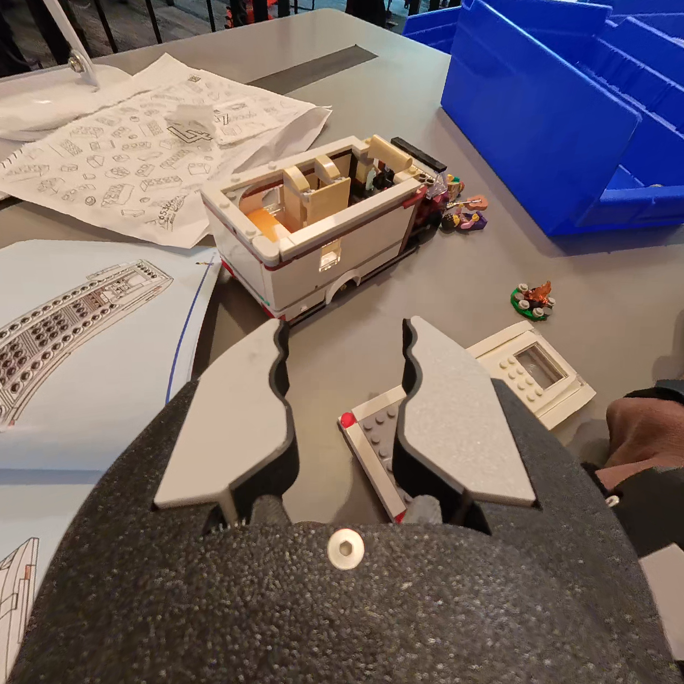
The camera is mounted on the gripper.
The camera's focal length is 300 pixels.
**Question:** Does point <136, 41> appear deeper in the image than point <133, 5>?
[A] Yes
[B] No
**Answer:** B

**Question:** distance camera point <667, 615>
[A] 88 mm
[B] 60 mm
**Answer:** A

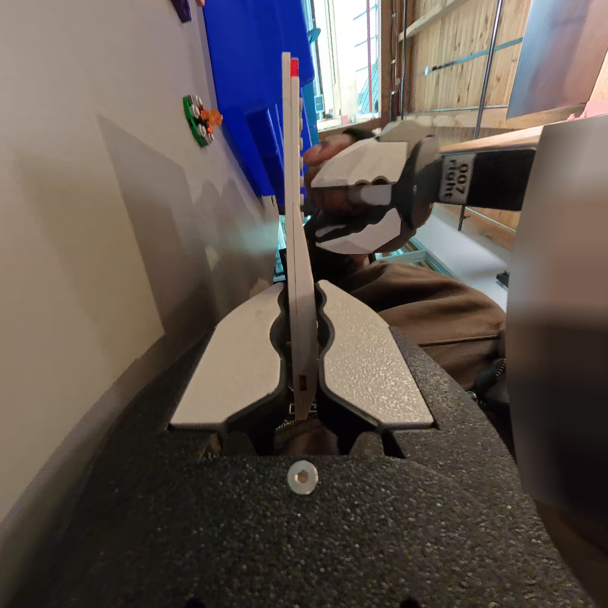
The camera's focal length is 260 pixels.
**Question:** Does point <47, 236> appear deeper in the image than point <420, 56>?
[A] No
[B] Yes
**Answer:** A

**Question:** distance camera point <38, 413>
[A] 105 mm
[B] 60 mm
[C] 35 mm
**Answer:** B

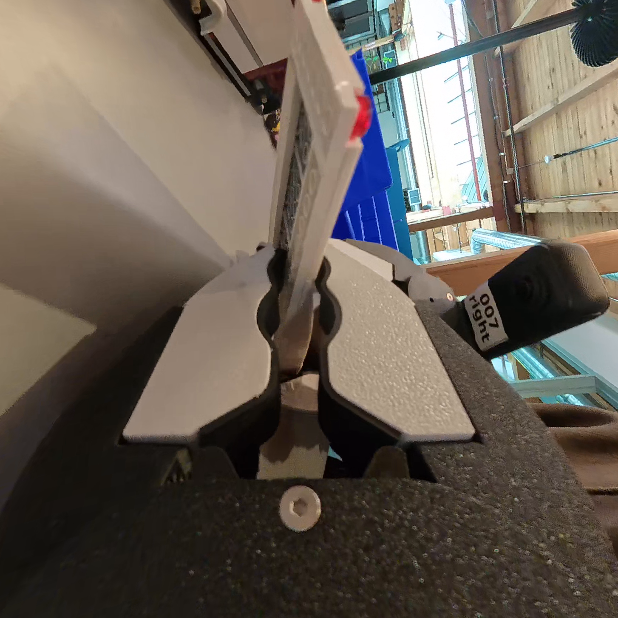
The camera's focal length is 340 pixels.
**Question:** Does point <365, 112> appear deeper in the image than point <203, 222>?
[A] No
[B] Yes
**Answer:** A

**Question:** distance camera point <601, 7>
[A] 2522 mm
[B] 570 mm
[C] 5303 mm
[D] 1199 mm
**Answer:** D

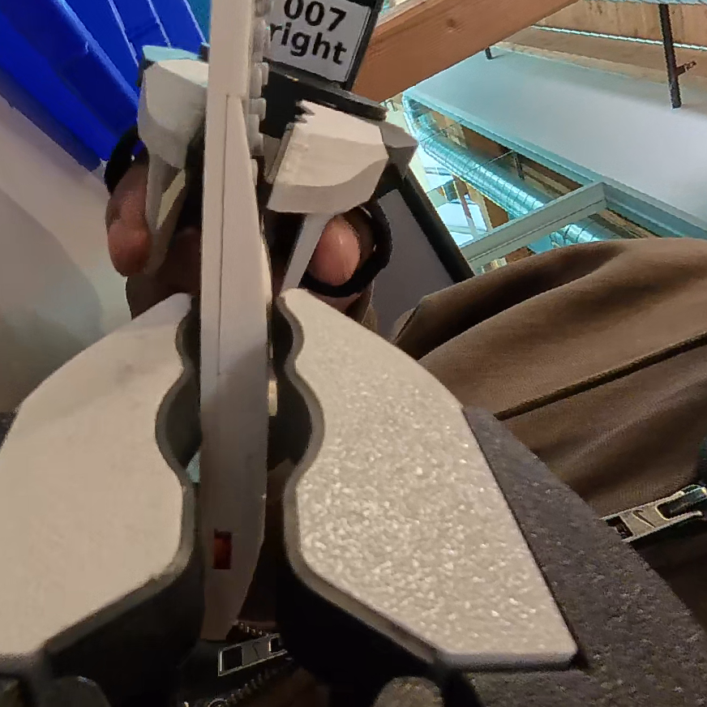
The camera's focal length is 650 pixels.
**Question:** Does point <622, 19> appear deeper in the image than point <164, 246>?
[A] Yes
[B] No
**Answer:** A

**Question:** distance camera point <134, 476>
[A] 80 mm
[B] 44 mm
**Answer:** A

